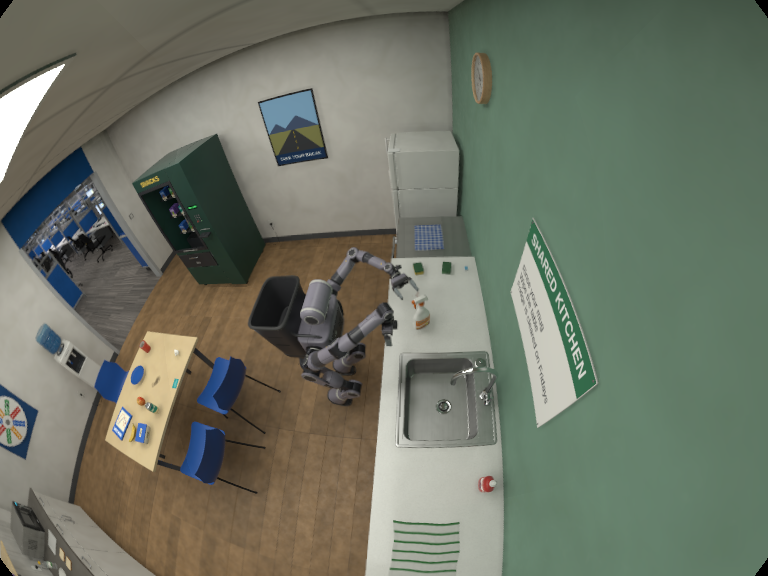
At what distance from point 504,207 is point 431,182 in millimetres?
1285

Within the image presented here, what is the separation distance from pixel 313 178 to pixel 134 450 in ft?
10.972

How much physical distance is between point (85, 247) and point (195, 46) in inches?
399.55

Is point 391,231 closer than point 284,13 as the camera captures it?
No

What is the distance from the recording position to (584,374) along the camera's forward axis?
0.537 meters

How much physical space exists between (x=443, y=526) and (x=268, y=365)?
2.232m

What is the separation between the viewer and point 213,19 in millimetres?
635

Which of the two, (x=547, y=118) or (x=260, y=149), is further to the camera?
(x=260, y=149)

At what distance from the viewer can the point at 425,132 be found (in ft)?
8.036

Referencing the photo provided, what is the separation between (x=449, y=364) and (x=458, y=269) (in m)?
0.706

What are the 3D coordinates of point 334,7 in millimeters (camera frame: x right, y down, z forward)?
(-310, -1758, 1129)

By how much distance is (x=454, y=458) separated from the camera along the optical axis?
115.8 centimetres

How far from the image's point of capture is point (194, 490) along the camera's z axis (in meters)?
1.745

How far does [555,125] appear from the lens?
1.965 feet

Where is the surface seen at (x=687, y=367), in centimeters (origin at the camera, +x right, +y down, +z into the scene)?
(44.3, 11.6, 22.8)

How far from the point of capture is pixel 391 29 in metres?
1.818

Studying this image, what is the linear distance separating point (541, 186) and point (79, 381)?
5.052 meters

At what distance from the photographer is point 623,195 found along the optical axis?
15.09 inches

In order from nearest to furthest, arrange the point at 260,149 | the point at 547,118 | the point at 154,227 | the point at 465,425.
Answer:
the point at 547,118
the point at 465,425
the point at 260,149
the point at 154,227

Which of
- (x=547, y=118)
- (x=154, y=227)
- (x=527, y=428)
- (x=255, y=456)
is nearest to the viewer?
(x=547, y=118)

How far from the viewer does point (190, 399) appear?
239.5 cm

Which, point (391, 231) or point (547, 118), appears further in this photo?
point (391, 231)

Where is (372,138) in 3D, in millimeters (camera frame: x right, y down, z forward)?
(-123, -1595, 2731)
